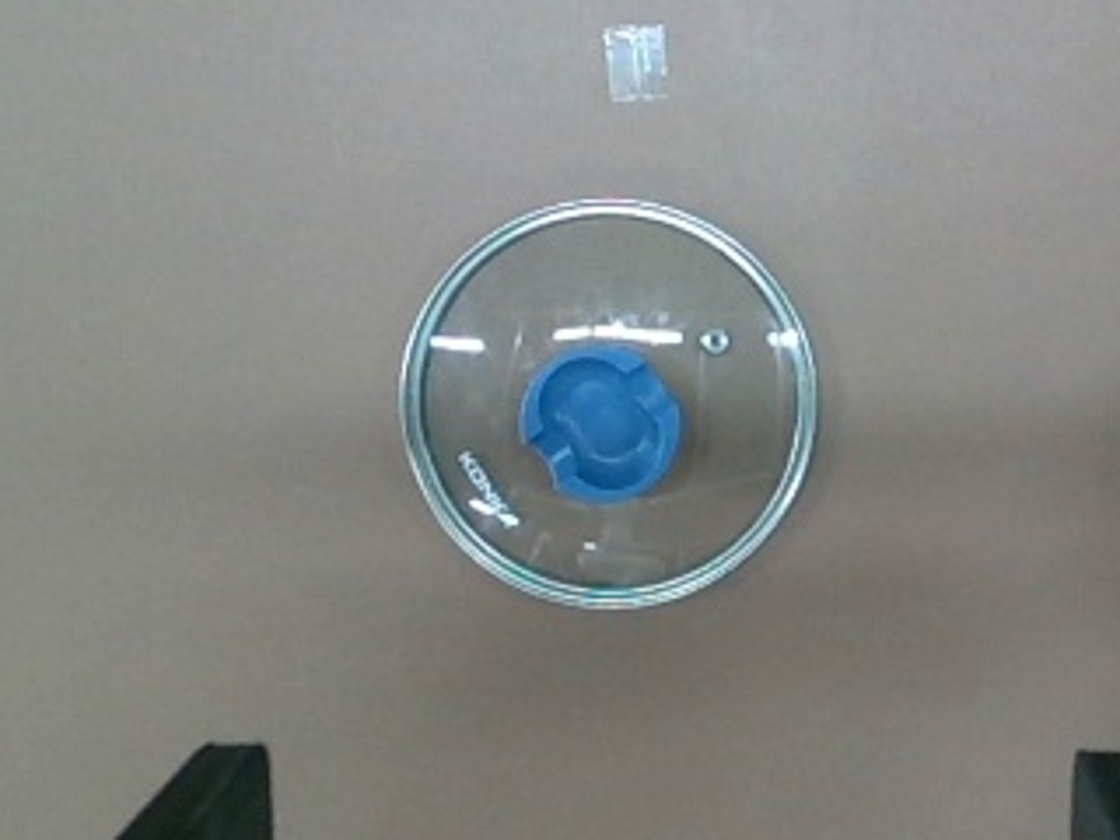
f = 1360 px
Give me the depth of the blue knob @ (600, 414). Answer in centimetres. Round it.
Around 52 cm.
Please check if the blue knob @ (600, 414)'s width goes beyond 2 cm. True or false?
True.
